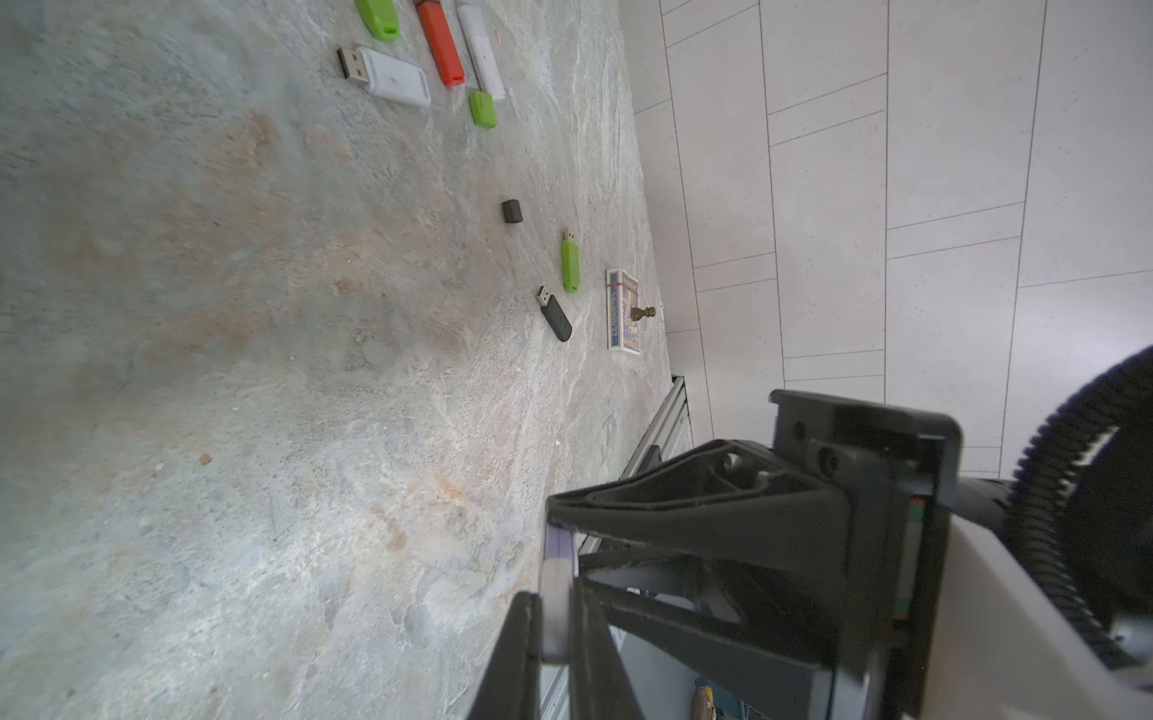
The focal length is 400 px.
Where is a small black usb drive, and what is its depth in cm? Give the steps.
Position in the image: (550, 308)
Edges: (540, 289), (567, 339)
Size in pixels = sqrt((567 - 540)^2 + (339 - 289)^2) = 57 px
True size ≈ 4.8 cm
Distance = focal length * true size / size in pixels = 400 * 4.8 / 57 = 33.7 cm
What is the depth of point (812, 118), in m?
0.535
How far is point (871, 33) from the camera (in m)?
0.484
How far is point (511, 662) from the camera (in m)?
0.069
